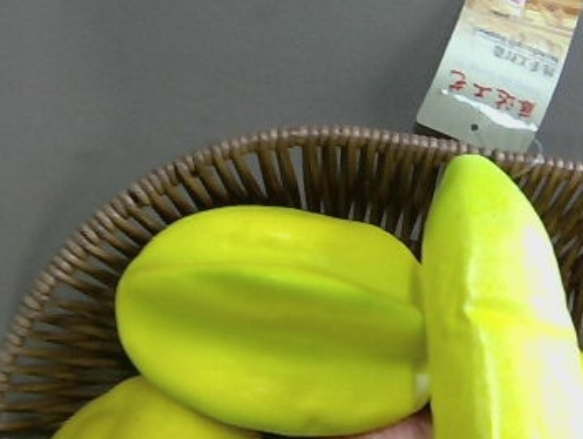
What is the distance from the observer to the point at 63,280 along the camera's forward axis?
253mm

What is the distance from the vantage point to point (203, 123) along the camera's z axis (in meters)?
0.296

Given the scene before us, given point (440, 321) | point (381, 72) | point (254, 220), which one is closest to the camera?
point (440, 321)

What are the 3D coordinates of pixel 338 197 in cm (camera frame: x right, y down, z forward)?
(1.6, -0.8, 26.9)

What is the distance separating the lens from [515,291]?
20.8 cm

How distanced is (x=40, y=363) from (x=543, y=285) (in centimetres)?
16.3

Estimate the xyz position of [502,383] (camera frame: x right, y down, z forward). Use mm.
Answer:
(52, 41, 196)

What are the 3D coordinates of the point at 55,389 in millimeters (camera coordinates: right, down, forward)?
(-81, 58, 265)

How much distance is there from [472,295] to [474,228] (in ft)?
0.067

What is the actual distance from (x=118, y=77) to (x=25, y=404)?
0.412ft

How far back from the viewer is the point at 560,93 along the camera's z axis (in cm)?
29.5

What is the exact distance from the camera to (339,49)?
11.65 inches

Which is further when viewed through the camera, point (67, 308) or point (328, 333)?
point (67, 308)

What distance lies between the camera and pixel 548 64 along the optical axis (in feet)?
0.937

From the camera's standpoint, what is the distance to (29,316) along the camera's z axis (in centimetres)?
25.1

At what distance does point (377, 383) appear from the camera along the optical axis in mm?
231

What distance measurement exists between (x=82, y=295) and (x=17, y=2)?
12.2 cm

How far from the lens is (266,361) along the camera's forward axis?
0.745 feet

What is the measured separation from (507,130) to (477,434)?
0.131 meters

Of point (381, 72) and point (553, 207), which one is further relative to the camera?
point (381, 72)

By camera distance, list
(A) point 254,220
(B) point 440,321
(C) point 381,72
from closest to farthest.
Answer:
(B) point 440,321, (A) point 254,220, (C) point 381,72

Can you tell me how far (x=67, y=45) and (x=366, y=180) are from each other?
0.431ft

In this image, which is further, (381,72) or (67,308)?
(381,72)
